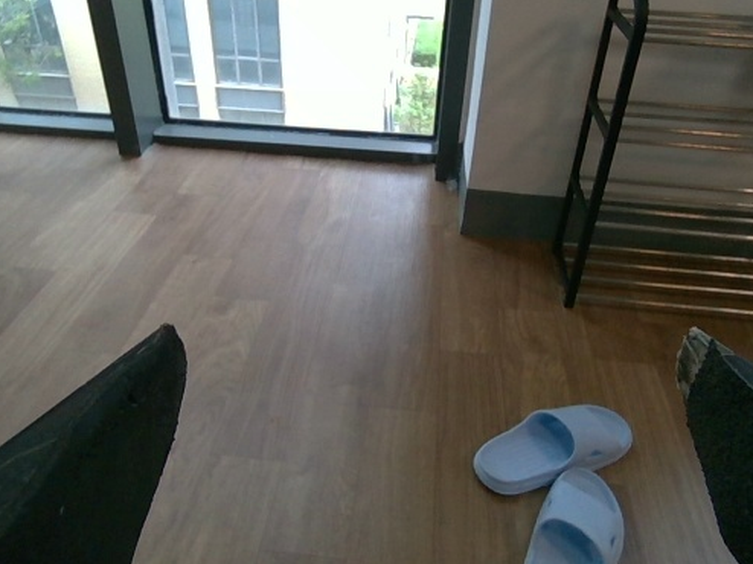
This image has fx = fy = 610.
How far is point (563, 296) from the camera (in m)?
1.01
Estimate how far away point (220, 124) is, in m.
1.62
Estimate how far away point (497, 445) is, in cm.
73.9
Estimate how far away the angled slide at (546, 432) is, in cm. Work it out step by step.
Actual size ≈ 7.8 cm
Edges: (539, 410), (560, 472)
Size in the image = sqrt((560 - 539)^2 + (472 - 410)^2) = 65 px
Distance from the camera = focal length * actual size / size in the image = 610 * 7.8 / 65 = 73.2 cm
